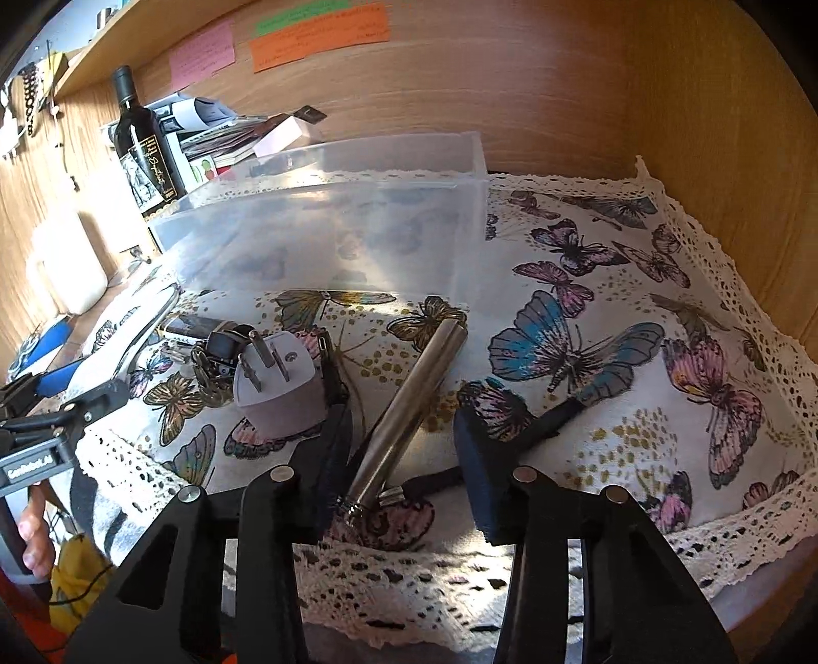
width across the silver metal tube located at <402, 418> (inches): 0.6
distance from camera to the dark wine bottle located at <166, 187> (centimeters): 28.1
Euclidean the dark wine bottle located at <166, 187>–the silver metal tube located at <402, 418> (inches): 15.9
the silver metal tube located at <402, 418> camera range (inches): 4.7
